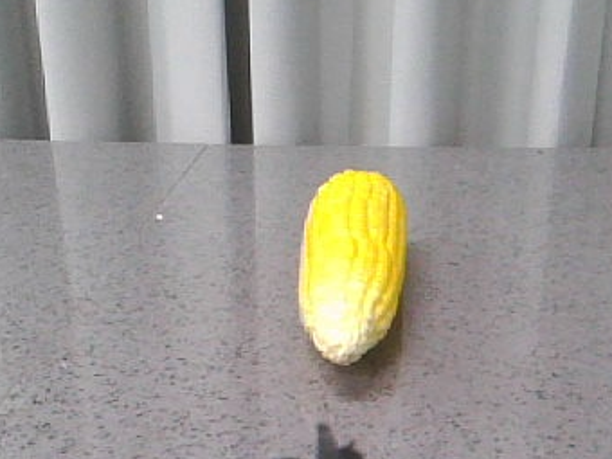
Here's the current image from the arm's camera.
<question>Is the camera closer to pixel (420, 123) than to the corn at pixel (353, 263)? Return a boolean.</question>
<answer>False</answer>
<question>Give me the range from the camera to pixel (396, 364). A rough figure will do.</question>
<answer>37 centimetres.</answer>
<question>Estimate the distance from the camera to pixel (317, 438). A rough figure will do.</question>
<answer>31 centimetres.</answer>
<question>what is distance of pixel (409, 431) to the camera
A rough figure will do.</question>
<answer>32 centimetres.</answer>
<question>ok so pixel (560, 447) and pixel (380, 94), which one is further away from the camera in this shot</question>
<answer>Pixel (380, 94).</answer>
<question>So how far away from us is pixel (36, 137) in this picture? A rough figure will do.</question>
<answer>81 centimetres.</answer>
